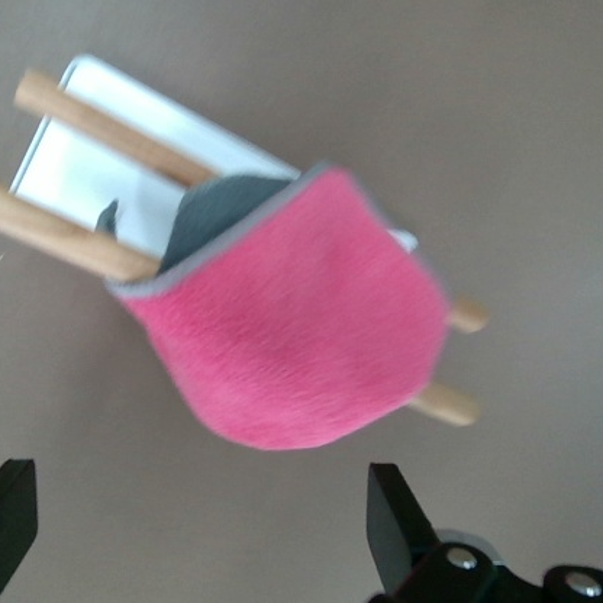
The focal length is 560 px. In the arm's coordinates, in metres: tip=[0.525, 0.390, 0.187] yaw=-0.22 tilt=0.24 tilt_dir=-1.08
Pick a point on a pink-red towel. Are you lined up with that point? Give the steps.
Pink-red towel: at (299, 328)
Spot straight below the gripper: (194, 408)
Gap right in the picture ≈ 0.038 m
Gap up in the picture ≈ 0.029 m
Picture right, in the arm's axes = (cos(yaw), sin(yaw)) = (cos(-0.22), sin(-0.22)) = (0.976, -0.218)
Picture up, in the arm's axes = (-sin(yaw), cos(yaw)) = (0.218, 0.976)
Move = gap right × picture right + gap up × picture up = 0.038 × (0.976, -0.218) + 0.029 × (0.218, 0.976) = (0.043, 0.020) m
Goal = tip + move = (0.525, 0.390) + (0.043, 0.020) = (0.568, 0.410) m
Length of the move = √(0.043² + 0.020²) = 0.047 m
Lined up (within 0.02 m)? 0.047 ≥ 0.02, so no
